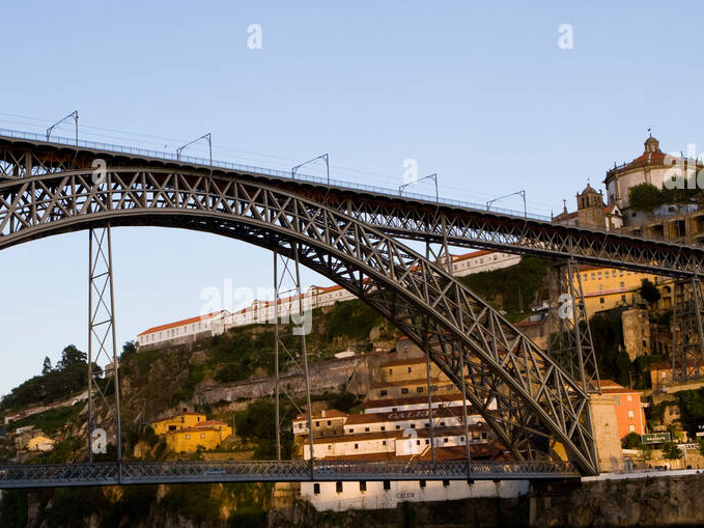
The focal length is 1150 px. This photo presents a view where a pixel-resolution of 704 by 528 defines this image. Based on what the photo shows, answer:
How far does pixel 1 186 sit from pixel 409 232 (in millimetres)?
21131

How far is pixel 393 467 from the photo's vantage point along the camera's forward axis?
57621 mm

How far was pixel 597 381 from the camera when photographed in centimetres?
6056

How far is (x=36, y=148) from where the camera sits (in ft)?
131

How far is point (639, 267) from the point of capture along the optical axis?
65.1m

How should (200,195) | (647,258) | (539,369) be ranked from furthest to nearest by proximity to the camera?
1. (647,258)
2. (539,369)
3. (200,195)

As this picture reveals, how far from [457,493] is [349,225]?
24.2m

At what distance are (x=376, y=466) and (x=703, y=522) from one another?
1597 cm

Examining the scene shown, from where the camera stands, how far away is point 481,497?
219ft

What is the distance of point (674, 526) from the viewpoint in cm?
5638

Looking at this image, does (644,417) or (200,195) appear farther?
(644,417)

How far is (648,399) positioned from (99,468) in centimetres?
4250

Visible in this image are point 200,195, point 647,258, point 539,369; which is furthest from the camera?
point 647,258

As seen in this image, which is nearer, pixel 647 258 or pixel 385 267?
pixel 385 267

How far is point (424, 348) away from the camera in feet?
183

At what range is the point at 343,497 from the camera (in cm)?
7319

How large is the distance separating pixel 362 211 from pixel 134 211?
44.0 feet

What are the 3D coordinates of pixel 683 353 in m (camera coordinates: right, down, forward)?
(21.33, 5.82, 76.13)

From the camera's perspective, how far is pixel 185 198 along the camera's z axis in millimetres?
44646

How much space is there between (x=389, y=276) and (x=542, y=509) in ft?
58.2

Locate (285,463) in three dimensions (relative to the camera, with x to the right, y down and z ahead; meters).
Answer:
(-2.83, 8.52, 48.85)

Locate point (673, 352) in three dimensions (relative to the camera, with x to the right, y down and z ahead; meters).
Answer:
(20.64, 5.75, 76.01)

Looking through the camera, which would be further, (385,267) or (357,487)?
(357,487)
